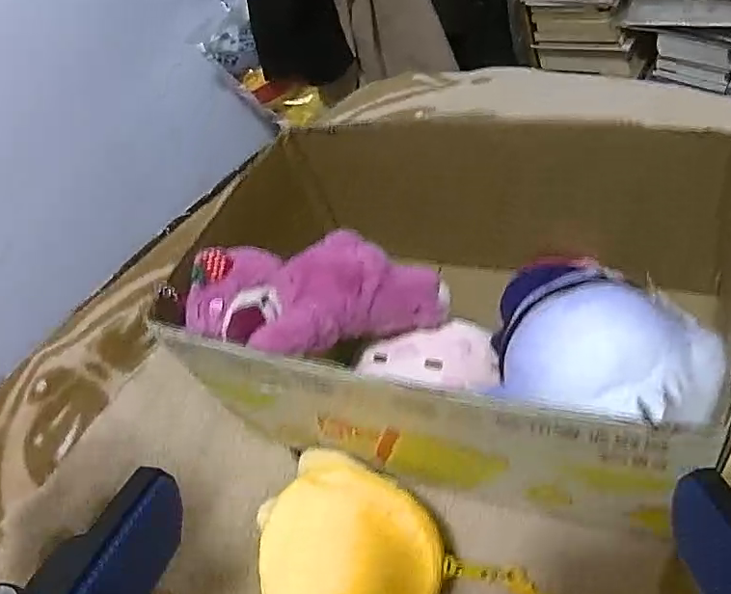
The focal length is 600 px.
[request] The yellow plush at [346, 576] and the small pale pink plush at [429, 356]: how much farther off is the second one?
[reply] 0.049 m
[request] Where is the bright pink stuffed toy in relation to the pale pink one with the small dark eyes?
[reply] The bright pink toy is to the left of the pale pink one, in the same box.
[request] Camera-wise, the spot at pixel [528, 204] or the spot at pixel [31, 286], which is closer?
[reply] The spot at pixel [528, 204]
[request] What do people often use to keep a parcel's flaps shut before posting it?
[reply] Packing tape
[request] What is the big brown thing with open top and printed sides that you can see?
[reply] A cardboard box
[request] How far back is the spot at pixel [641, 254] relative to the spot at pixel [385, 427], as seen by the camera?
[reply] 0.048 m
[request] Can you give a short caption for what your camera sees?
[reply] Soft toys in and beside a box
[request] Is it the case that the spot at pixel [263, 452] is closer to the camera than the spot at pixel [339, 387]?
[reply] No
